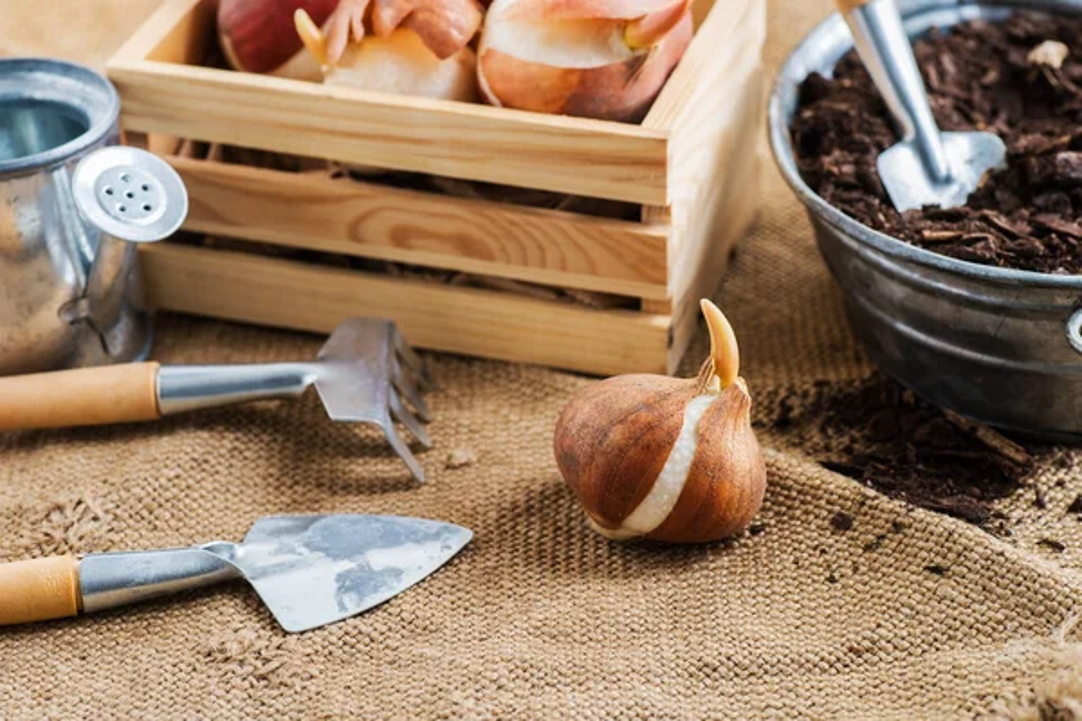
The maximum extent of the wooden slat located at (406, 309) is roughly 13.8 centimeters.
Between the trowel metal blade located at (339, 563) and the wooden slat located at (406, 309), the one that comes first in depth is the trowel metal blade.
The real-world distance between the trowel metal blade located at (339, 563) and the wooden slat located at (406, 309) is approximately 10.0 centimeters.
